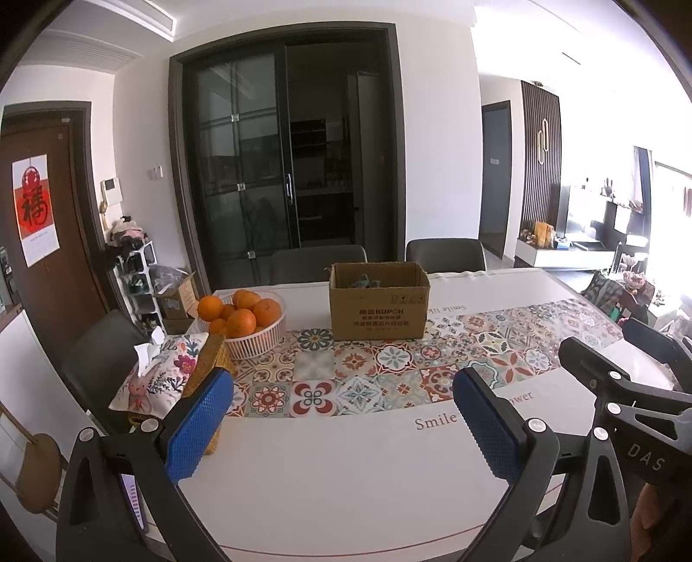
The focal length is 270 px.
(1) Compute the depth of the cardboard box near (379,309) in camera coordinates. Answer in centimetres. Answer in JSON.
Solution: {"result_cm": 61.6}
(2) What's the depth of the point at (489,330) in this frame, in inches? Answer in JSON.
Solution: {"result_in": 26.0}
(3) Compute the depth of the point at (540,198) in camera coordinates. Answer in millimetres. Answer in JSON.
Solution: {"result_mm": 2388}
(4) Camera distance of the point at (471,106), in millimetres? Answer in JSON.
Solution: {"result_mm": 1342}
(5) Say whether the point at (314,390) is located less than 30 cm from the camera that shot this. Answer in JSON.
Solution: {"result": false}
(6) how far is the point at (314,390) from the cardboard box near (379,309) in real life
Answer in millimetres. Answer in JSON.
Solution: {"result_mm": 236}
